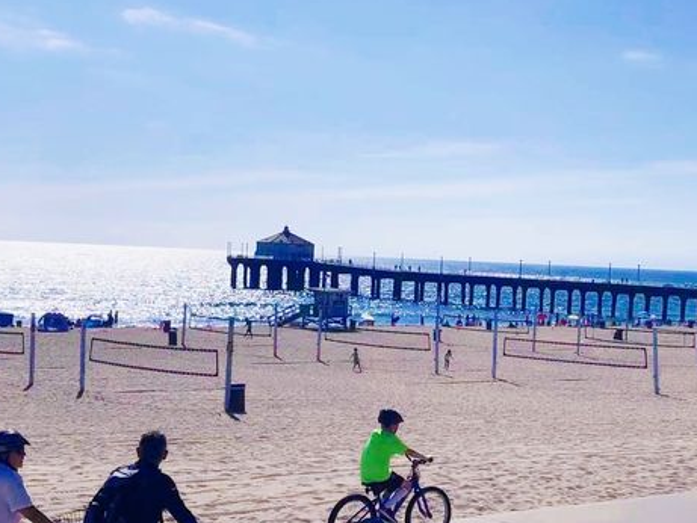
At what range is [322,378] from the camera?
2872 centimetres

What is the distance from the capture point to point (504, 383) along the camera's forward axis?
94.0 ft

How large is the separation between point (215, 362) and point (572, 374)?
11.0 m

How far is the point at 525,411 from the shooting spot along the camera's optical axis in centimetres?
2173

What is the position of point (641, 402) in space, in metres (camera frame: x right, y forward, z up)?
(6.58, 24.24, -3.17)

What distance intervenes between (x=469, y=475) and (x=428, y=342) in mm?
34920

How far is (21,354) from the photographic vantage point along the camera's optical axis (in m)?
35.2

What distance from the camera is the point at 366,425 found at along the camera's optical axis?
18.9m

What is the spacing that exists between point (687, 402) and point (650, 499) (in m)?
13.6

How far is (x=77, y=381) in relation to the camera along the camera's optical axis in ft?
85.6

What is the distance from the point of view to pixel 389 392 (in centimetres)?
2545

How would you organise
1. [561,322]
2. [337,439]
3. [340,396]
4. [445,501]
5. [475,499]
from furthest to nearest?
[561,322], [340,396], [337,439], [475,499], [445,501]

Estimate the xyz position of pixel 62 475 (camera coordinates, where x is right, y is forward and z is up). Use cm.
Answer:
(-333, 1286, -250)

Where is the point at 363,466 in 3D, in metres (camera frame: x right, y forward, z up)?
(0.13, 9.05, -1.70)

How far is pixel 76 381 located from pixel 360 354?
48.0ft

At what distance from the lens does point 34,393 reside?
76.1ft

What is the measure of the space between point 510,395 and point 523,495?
13.5 meters

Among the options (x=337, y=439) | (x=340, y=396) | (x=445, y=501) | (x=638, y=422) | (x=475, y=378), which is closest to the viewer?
(x=445, y=501)

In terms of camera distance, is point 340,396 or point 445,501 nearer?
point 445,501

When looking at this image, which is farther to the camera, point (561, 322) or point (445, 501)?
point (561, 322)

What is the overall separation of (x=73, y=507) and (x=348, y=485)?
3.19 metres

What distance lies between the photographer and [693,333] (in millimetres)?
56048

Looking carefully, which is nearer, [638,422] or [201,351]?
[638,422]
